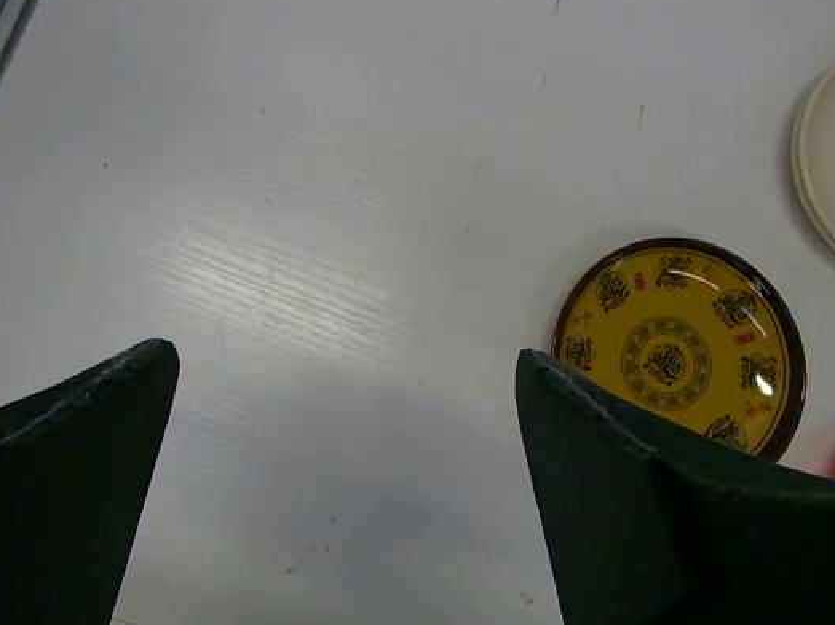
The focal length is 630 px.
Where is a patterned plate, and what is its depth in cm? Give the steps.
Position in the image: (674, 324)
Opposite edges: (581, 281), (805, 385)
Size in the image = √((805 − 581)² + (385 − 281)²) = 247 px
Physical size ≈ 14.3 cm
Distance = focal length × physical size / size in the image = 630 × 14.3 / 247 = 36.5 cm
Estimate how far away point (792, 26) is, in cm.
39.8
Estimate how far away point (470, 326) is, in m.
0.361
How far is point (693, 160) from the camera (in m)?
0.382
